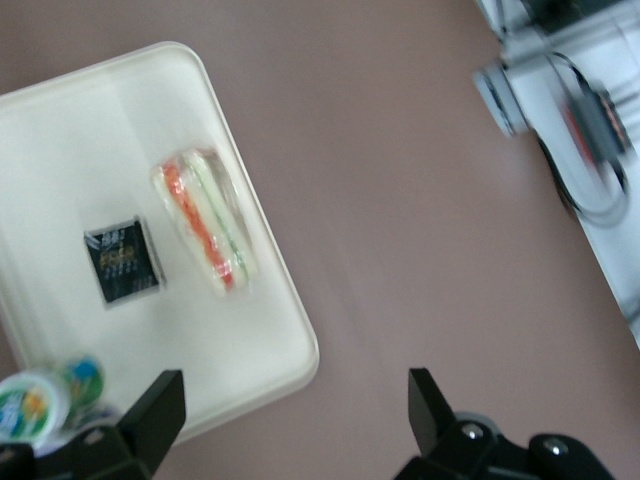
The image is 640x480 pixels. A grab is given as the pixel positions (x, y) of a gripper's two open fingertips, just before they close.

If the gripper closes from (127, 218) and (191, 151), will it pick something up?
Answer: No

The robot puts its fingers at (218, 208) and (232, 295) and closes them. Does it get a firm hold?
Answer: No

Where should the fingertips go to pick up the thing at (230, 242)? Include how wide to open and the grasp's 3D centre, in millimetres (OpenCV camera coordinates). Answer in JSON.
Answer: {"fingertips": [[172, 238], [244, 205]], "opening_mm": 75, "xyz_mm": [-113, -18, 376]}

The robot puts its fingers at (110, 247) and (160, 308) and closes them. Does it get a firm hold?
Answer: No

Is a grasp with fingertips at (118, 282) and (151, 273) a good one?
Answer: No

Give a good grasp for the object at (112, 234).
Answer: [[92, 273], [166, 248]]

